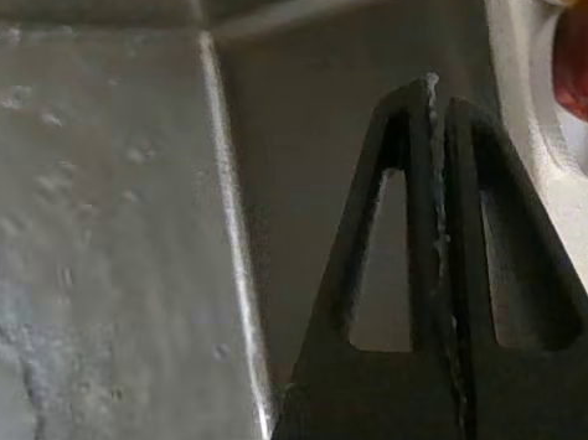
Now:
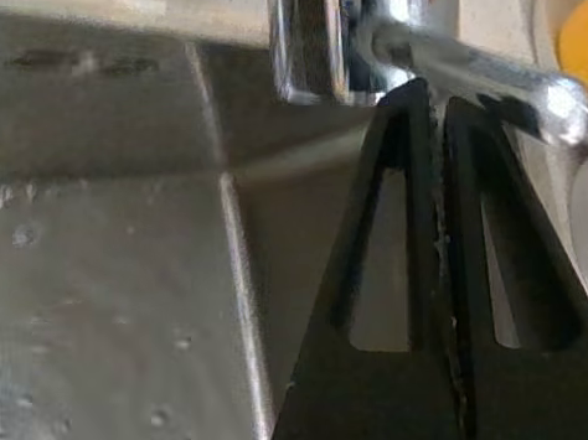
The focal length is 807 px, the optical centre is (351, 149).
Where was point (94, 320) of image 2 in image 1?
[79, 160]
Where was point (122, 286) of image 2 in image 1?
[105, 131]
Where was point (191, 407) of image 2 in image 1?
[172, 246]
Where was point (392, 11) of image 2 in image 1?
out of view
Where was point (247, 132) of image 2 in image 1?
out of view
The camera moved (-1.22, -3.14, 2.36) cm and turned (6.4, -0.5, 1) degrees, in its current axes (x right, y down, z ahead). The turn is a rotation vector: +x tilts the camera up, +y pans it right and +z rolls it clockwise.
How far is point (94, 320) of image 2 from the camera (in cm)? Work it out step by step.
In image 1: (79, 160)
Lens distortion: small
With the camera's turn undone = (79, 160) rotated by (-6.4, 0.5, -1) degrees = (86, 255)
Disparity in y = 255 - 320 = -65 px
Pixels from centre = 255 - 149 = 106 px
Depth = (focal length * move down - pixels from centre * move ahead) / disparity = (807 * (-3.14) - 106 * 2.36) / (-65) = (-2533.98 - 250.16) / (-65) = -2784.14 / (-65) = 42.8 cm
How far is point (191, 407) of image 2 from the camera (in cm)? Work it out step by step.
In image 1: (172, 246)
Lens distortion: small
With the camera's turn undone = (172, 246) rotated by (-6.4, 0.5, -1) degrees = (178, 342)
Disparity in y = 342 - 407 = -65 px
Pixels from centre = 342 - 149 = 193 px
Depth = (focal length * move down - pixels from centre * move ahead) / disparity = (807 * (-3.14) - 193 * 2.36) / (-65) = (-2533.98 - 455.48) / (-65) = -2989.46 / (-65) = 46.0 cm
